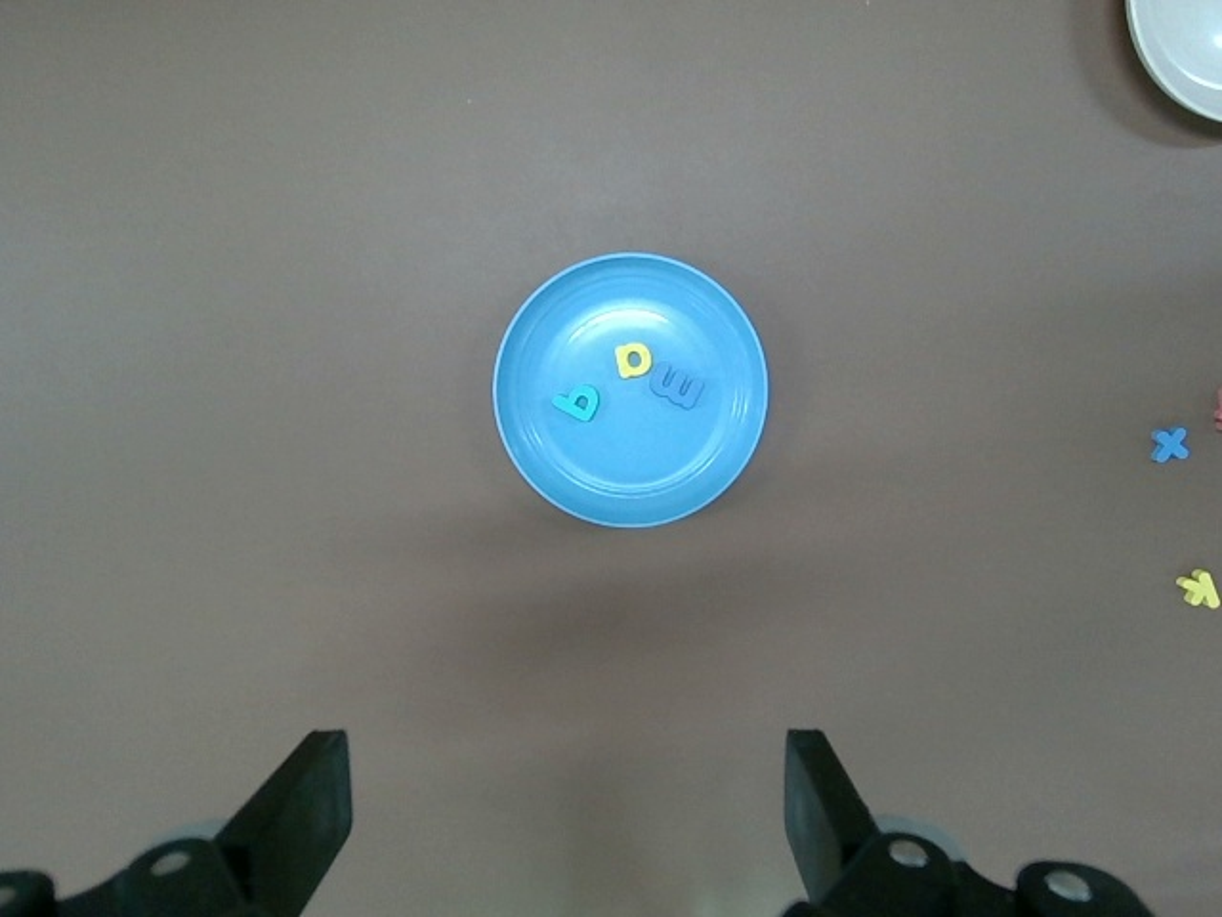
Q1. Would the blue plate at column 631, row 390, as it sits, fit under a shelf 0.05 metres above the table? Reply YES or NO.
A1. YES.

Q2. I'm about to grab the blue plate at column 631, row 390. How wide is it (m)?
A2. The true width of the blue plate at column 631, row 390 is 0.196 metres.

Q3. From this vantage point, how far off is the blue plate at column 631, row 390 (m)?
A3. The blue plate at column 631, row 390 has a depth from the camera of 0.549 metres.

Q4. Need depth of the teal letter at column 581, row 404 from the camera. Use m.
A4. The depth at the teal letter at column 581, row 404 is 0.552 metres.

